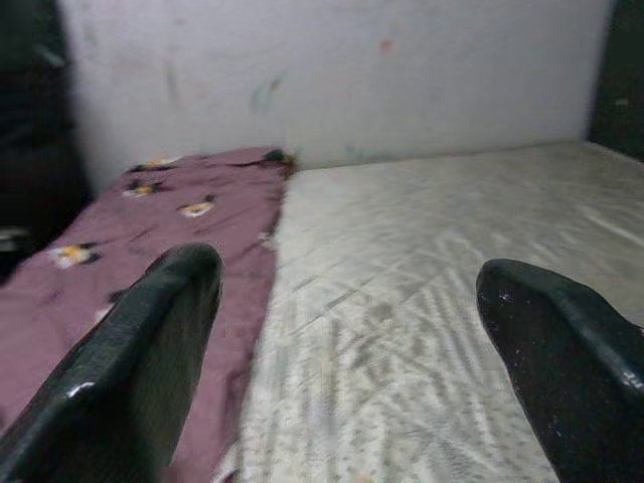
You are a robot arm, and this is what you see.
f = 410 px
1. Which has the lower depth value, pixel (579,452) or pixel (452,330)? Tell me briefly.
The nearer one is pixel (579,452).
2. How far is pixel (290,224) from me, looking through this camera in centimetres? Tell me briefly.
Depth: 105.7 cm.
3. Which is nearest the camera out of pixel (376,383) and pixel (366,330)? Tell me briefly.
Pixel (376,383) sits closer.
4. Which of pixel (585,399) and pixel (421,230) is at the greater distance from the camera? Tell me briefly.
That would be pixel (421,230).
